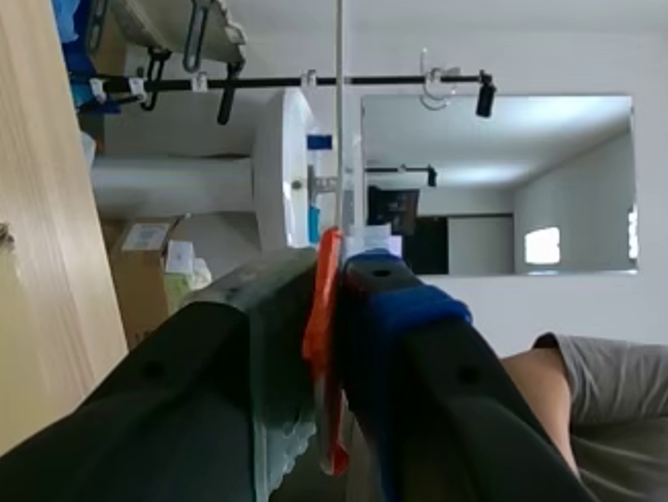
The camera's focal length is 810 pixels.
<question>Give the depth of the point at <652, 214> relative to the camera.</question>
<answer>7.9 feet.</answer>
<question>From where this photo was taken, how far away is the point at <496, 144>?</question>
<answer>8.9 feet.</answer>
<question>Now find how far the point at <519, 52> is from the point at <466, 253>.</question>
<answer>2.2 feet.</answer>
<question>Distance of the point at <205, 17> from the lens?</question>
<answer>6.8 feet.</answer>
